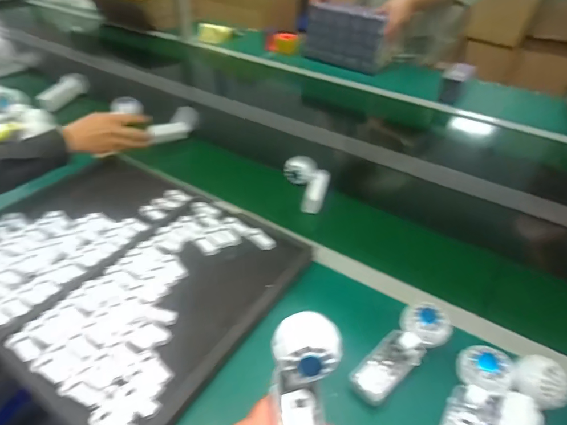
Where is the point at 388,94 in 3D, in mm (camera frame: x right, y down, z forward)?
(453, -512, 1673)

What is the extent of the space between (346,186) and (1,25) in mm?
2190

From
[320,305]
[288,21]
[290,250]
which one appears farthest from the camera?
[288,21]

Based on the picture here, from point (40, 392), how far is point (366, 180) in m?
0.904

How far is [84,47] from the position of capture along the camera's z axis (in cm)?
233.3

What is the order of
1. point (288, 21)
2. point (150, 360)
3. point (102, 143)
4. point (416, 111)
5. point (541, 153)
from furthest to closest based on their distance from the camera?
point (288, 21) → point (416, 111) → point (541, 153) → point (102, 143) → point (150, 360)

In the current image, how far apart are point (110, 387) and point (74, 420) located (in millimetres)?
50

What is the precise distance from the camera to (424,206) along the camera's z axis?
3.395 feet

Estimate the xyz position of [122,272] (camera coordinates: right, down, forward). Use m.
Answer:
(-0.270, 0.100, 0.651)

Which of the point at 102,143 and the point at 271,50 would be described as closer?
the point at 102,143

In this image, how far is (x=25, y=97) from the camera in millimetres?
1064

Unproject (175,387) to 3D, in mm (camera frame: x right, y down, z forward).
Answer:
(-142, 232, 511)

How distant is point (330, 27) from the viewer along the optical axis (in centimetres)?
147.3

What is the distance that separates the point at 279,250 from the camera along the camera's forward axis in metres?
0.706

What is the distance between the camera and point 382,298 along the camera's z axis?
0.621 meters

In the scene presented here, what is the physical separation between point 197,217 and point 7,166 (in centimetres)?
33.9

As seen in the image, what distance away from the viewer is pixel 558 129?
119.4cm

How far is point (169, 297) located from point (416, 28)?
146.2cm

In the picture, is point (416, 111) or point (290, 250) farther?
point (416, 111)

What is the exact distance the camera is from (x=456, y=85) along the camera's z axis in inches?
53.47

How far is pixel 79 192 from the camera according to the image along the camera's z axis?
85.7 cm

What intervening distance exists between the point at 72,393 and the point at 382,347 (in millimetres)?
415

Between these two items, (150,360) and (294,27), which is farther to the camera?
(294,27)
